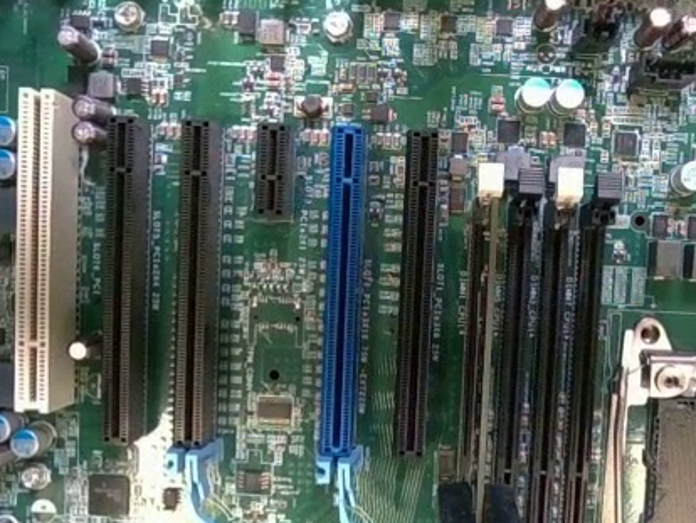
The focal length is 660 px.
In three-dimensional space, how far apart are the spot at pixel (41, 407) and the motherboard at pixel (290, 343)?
0.067m
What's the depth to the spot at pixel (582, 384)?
0.180m
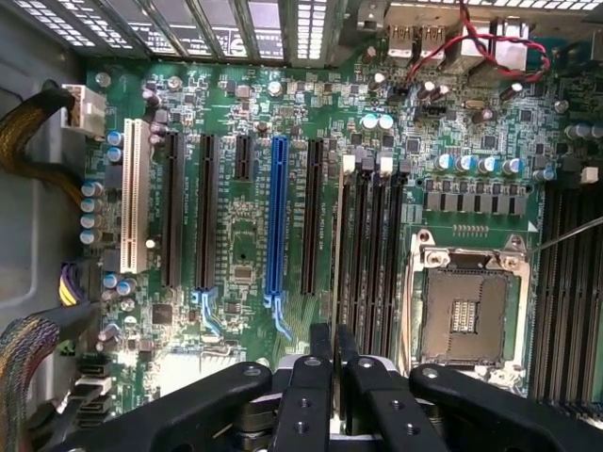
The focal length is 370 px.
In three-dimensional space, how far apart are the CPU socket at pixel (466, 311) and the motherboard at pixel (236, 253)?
0.143m
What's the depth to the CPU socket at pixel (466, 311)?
0.223m
